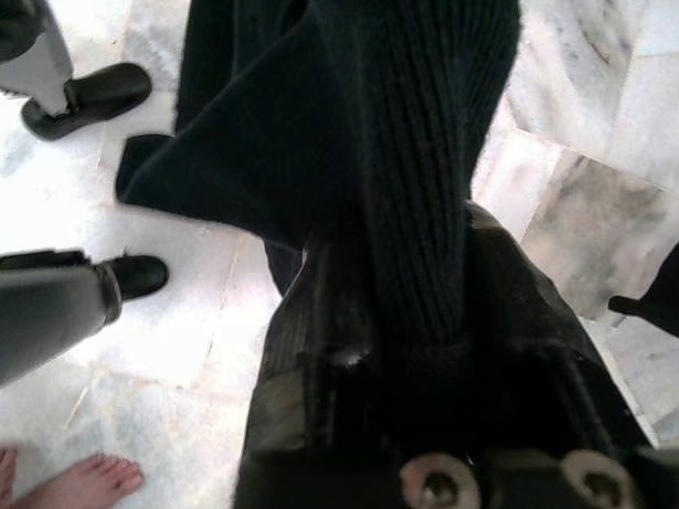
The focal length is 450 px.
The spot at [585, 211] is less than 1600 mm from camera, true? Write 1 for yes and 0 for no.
1
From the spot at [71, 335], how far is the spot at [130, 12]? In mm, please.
roughly 555 mm
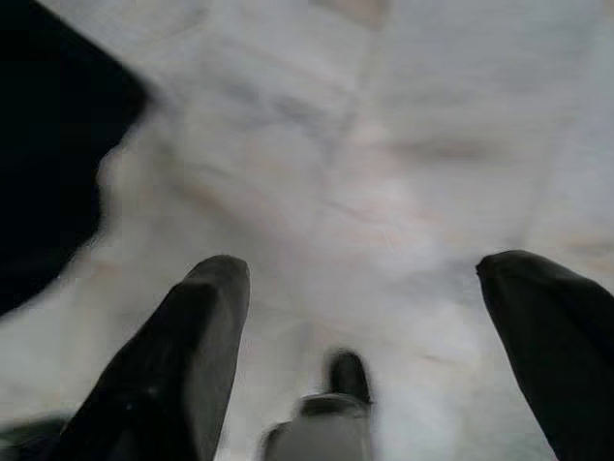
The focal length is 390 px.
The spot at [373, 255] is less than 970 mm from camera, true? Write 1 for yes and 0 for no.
1
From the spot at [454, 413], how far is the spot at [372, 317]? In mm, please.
roughly 187 mm
